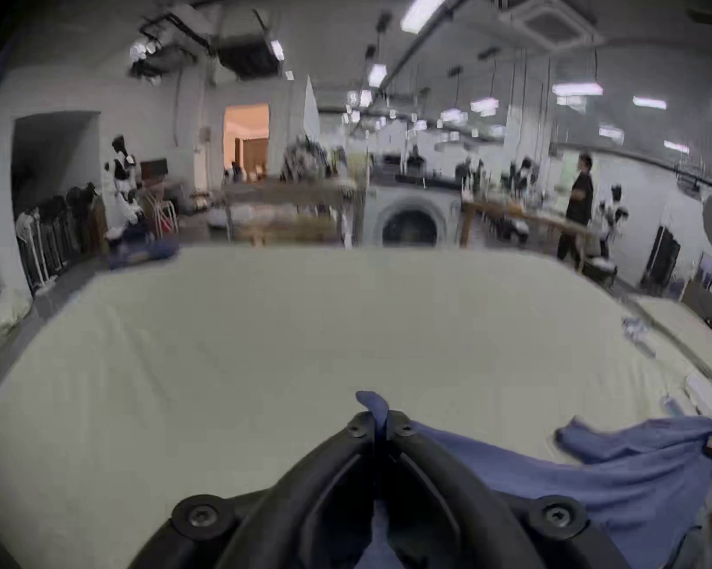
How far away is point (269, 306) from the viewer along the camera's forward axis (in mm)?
521

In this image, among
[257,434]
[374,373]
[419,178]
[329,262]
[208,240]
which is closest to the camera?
[257,434]

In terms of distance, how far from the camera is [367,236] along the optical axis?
147.7cm

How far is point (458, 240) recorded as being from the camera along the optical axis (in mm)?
1635

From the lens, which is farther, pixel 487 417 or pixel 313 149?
pixel 313 149

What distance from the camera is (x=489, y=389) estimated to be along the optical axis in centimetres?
34.3

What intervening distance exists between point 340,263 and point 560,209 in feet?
18.101

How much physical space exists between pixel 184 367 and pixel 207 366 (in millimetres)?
42

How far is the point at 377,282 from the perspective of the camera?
0.667m

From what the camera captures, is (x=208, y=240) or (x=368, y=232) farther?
(x=208, y=240)

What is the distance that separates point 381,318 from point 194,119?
6.383m

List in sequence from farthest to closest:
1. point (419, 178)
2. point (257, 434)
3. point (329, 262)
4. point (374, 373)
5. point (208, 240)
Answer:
point (208, 240) > point (419, 178) > point (329, 262) > point (374, 373) > point (257, 434)

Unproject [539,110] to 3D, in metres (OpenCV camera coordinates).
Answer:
(4.715, -4.844, 4.411)

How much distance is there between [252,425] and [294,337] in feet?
0.621

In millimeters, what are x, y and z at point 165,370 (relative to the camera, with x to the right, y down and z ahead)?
(-317, 132, 319)

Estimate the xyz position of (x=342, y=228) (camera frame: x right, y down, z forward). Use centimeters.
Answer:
(-9.7, -38.4, 169.8)

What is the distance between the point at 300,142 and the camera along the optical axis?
1.408m

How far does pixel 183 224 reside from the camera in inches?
148.90

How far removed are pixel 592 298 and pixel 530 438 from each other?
83.7cm

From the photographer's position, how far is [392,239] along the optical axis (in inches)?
59.79

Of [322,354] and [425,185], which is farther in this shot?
[425,185]

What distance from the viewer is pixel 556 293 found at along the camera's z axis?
0.695 metres

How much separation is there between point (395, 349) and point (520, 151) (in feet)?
23.878
